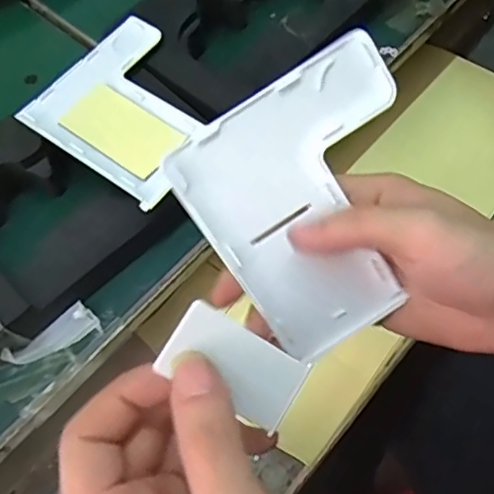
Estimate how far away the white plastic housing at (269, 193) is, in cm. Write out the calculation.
Endpoints: (258, 93), (398, 308)
True size ≈ 12.4 cm
Apparent size = √((398 − 258)² + (308 − 93)²) = 257 px
Focal length ≈ 560 px
Depth = focal length × true size ÷ apparent size = 560 × 12.4 ÷ 257 = 27.0 cm
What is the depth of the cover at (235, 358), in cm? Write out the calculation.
Endpoints: (173, 332), (292, 401)
True size ≈ 5.4 cm
Apparent size = √((292 − 173)² + (401 − 332)²) = 138 px
Depth = focal length × true size ÷ apparent size = 560 × 5.4 ÷ 138 = 21.9 cm
